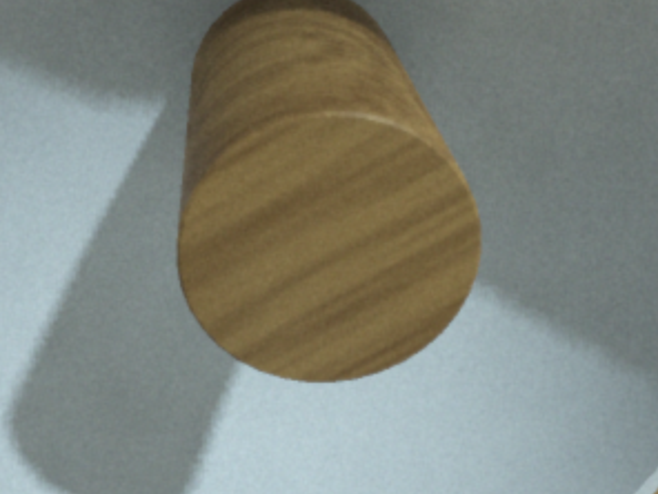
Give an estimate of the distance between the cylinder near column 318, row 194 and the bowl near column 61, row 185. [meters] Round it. Around 0.08 m, point to point.
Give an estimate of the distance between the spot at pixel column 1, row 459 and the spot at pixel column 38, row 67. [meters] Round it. Around 0.07 m, point to point.
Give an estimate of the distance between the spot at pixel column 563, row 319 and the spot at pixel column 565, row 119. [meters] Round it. Around 0.04 m, point to point.
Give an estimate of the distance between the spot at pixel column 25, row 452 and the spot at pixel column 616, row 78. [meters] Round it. Around 0.12 m, point to point.
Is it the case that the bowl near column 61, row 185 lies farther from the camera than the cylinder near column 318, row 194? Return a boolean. true
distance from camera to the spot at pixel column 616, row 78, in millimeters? The depth is 152 mm.
